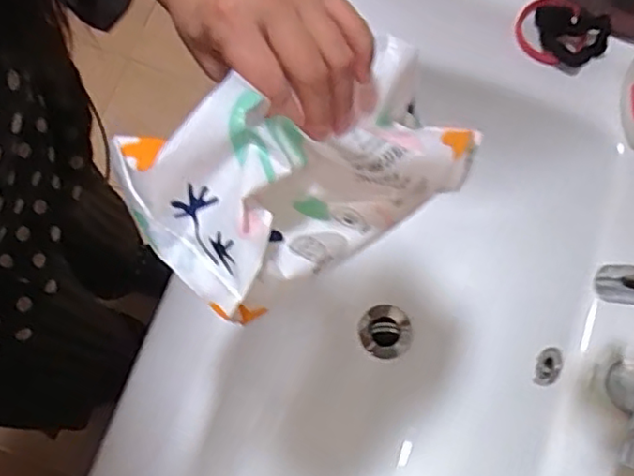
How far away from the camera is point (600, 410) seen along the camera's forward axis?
0.538m

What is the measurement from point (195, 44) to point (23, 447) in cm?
119.6

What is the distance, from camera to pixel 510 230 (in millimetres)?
663

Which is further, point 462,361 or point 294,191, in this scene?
point 462,361

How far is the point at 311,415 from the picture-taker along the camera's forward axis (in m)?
0.651

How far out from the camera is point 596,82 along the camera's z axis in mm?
603

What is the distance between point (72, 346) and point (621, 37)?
658mm

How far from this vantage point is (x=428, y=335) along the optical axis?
2.279ft

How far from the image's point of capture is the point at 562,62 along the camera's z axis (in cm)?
60.3

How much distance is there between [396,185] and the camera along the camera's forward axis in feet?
1.038

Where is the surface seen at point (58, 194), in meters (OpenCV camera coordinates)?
(-0.186, -0.031, 0.447)

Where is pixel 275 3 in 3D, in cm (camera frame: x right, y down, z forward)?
(-2.1, -11.7, 31.1)

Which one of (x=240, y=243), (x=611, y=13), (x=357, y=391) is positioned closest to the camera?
(x=240, y=243)

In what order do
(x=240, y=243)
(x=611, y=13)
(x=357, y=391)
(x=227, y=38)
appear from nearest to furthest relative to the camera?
(x=240, y=243) < (x=227, y=38) < (x=611, y=13) < (x=357, y=391)

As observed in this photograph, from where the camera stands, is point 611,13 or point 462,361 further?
point 462,361

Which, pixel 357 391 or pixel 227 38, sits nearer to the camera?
pixel 227 38

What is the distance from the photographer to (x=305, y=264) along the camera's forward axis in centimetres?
30.2

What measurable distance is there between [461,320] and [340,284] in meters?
0.142

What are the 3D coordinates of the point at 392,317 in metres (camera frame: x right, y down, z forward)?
(0.086, 0.090, 0.710)

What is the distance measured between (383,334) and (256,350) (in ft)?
0.468

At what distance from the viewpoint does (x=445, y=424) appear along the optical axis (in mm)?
641

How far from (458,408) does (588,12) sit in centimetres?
41.4

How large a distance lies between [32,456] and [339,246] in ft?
3.904
